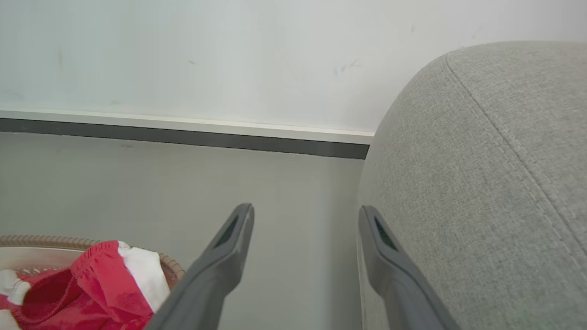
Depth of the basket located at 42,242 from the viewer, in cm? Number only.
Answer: 28.3
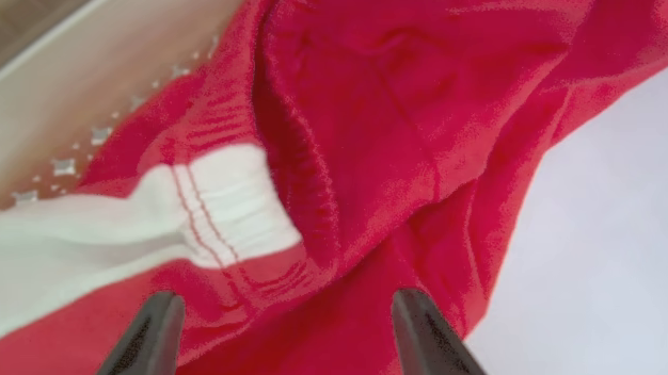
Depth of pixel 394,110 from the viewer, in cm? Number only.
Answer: 13.0
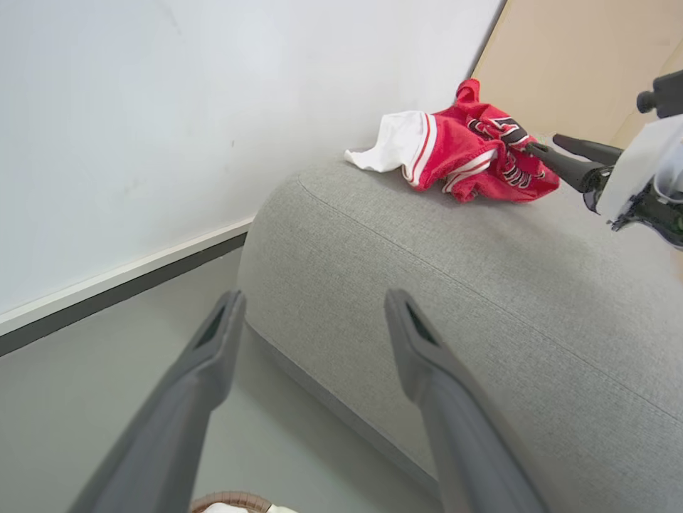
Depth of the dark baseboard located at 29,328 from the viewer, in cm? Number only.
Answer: 44.6
